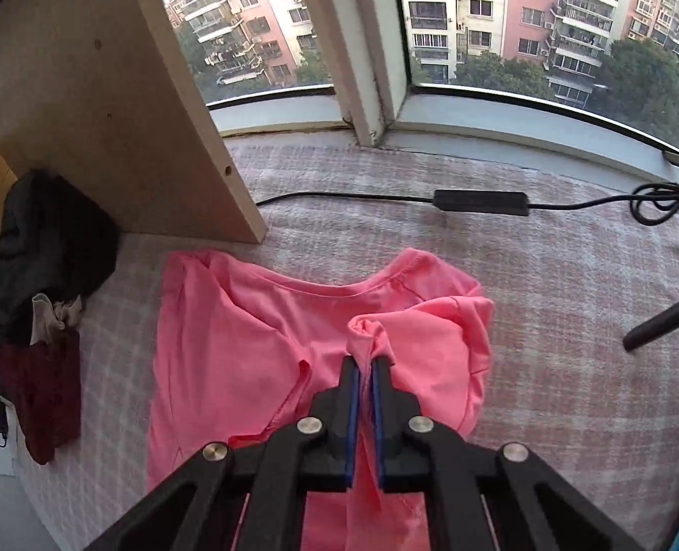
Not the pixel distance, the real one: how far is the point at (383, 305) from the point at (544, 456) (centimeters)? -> approximately 16.0 centimeters
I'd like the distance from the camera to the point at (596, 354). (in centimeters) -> approximately 16.2 centimeters
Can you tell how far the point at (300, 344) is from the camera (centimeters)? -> approximately 21.5 centimeters
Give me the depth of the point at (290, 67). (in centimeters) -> approximately 26.5 centimeters
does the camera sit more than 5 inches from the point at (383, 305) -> yep
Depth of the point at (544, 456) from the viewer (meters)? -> approximately 0.149 meters
